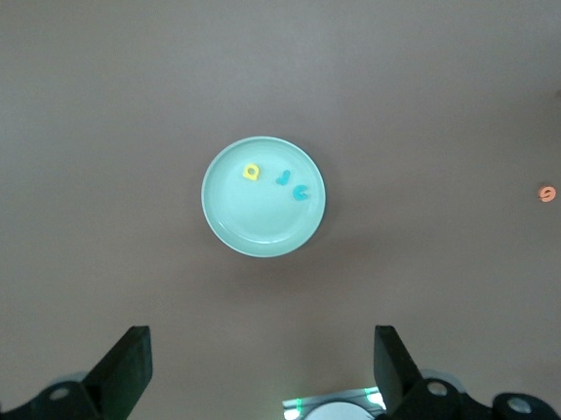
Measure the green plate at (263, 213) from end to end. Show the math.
Actual size ≈ 19.8 cm
Edges: (202, 196), (325, 196)
Apparent size = 325 - 202 = 123 px
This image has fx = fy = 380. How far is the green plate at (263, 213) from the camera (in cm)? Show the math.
Distance from the camera = focal length * actual size / apparent size = 380 * 19.8 / 123 = 61.2 cm
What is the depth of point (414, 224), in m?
0.641
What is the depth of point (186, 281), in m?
0.661
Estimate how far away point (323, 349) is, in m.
0.685
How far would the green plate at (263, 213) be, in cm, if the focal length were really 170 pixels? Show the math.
Distance from the camera = focal length * actual size / apparent size = 170 * 19.8 / 123 = 27.4 cm
